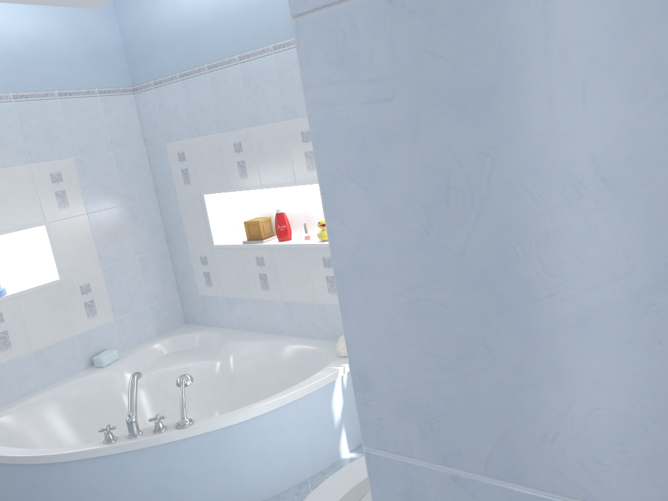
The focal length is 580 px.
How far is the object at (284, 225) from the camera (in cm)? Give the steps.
Endpoints: (280, 209), (285, 241)
True size ~ 18.3 cm
Size in the image = sqrt((285 - 280)**2 + (241 - 209)**2) = 32 px
Depth = focal length * true size / size in the image = 580 * 18.3 / 32 = 331.7 cm
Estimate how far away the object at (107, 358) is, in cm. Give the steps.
Endpoints: (94, 365), (117, 351)
True size ~ 16.1 cm
Size in the image = sqrt((117 - 94)**2 + (365 - 351)**2) = 27 px
Depth = focal length * true size / size in the image = 580 * 16.1 / 27 = 345.9 cm
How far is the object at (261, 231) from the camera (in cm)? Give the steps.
Endpoints: (245, 232), (273, 227)
True size ~ 16.9 cm
Size in the image = sqrt((273 - 245)**2 + (232 - 227)**2) = 28 px
Depth = focal length * true size / size in the image = 580 * 16.9 / 28 = 350.1 cm
